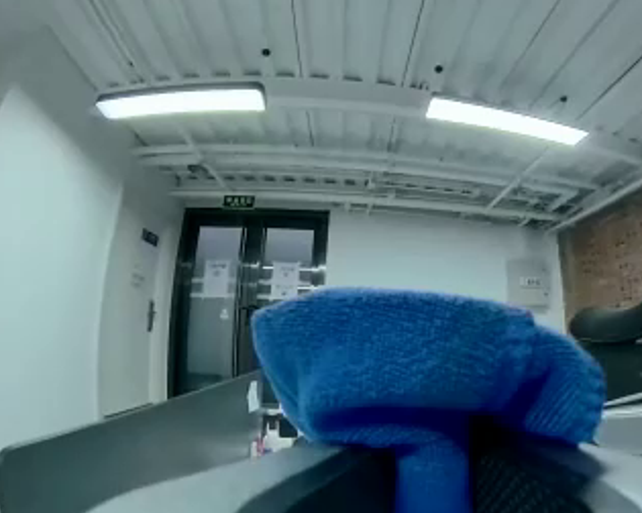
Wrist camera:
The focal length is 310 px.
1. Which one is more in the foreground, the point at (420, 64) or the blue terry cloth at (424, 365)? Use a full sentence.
Of the point at (420, 64) and the blue terry cloth at (424, 365), nearest the camera position is the blue terry cloth at (424, 365).
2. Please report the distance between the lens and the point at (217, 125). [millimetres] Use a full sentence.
The point at (217, 125) lies at roughly 2827 mm from the camera.
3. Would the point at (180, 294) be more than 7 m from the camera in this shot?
No.
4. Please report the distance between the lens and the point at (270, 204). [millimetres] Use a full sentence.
Seen from the camera, the point at (270, 204) lies at a depth of 4067 mm.
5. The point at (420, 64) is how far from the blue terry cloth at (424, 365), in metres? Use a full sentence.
The distance from the blue terry cloth at (424, 365) to the point at (420, 64) is 2.355 m.
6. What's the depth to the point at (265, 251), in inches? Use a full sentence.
Along the camera's viewing axis, the point at (265, 251) is 154.9 in out.
